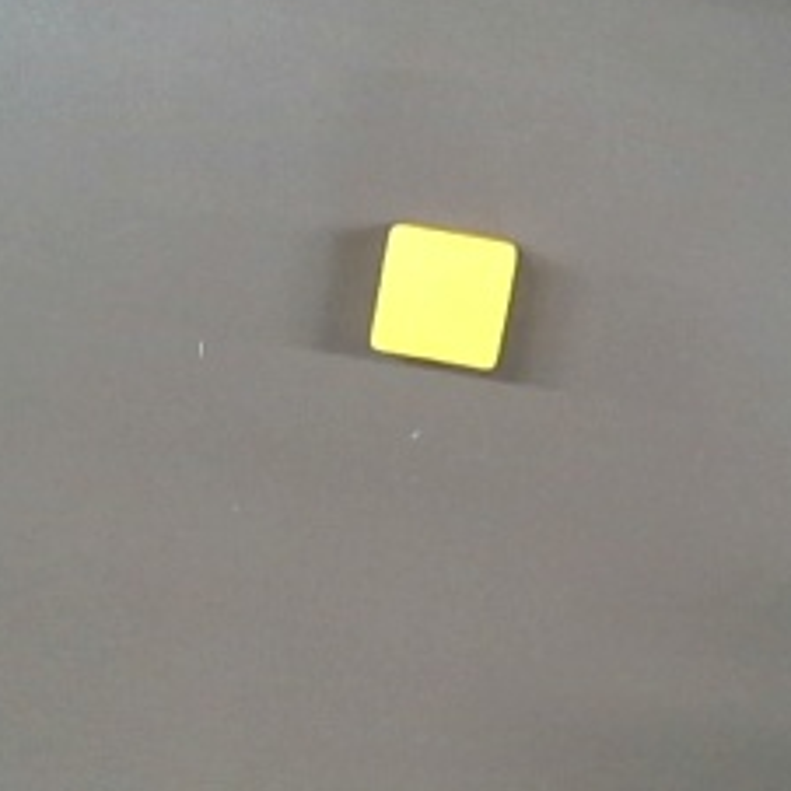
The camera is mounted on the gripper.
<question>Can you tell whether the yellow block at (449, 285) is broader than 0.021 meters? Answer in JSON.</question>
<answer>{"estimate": true}</answer>
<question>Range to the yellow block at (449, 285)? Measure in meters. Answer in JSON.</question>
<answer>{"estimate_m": 0.521}</answer>
